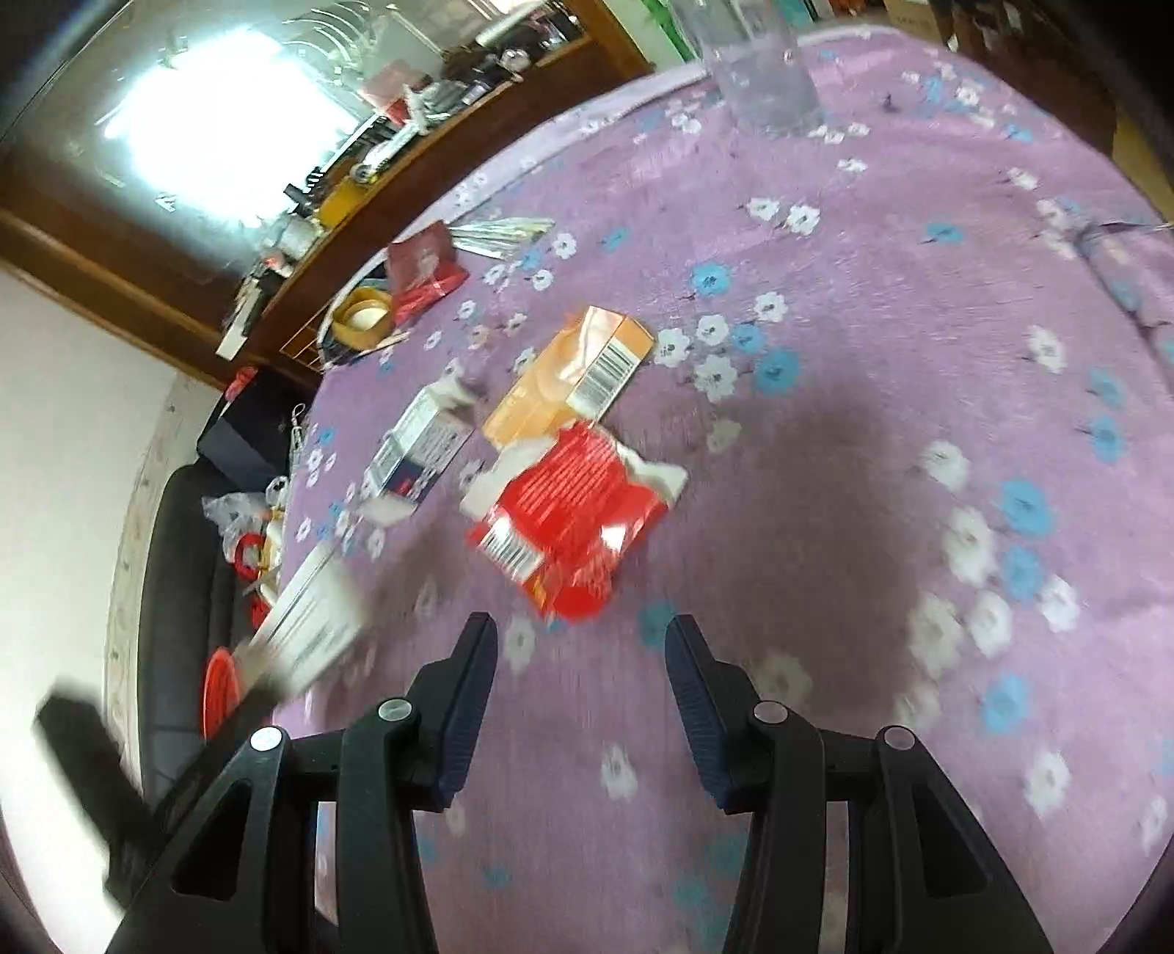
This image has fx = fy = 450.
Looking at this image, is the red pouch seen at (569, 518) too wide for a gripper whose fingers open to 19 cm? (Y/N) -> N.
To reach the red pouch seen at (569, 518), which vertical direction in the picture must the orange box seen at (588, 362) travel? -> Down.
